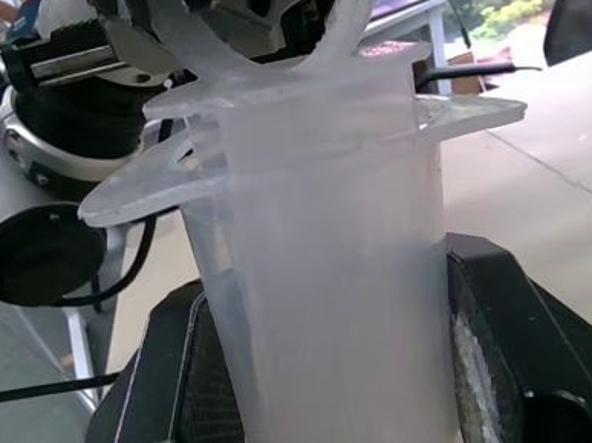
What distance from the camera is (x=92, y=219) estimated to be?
0.074 metres

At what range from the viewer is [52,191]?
264mm

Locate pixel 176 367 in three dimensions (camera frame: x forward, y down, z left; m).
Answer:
(0.069, 0.017, 0.014)

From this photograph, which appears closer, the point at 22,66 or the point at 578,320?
the point at 578,320

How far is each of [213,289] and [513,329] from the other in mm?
37

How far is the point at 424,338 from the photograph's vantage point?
0.080 meters

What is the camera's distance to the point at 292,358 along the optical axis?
0.078 metres

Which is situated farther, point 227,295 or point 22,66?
point 22,66

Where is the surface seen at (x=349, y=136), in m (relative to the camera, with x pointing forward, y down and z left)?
(0.072, -0.010, -0.006)

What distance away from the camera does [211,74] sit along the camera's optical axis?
0.285ft

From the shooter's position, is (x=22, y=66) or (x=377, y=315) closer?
(x=377, y=315)

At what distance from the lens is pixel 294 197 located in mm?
72

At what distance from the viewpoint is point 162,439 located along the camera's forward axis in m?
0.059

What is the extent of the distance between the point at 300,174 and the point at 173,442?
0.108ft

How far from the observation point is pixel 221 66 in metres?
0.089

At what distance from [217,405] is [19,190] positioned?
8.76 inches

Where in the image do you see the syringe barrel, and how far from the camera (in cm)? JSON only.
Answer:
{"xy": [329, 344], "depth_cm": 7.7}
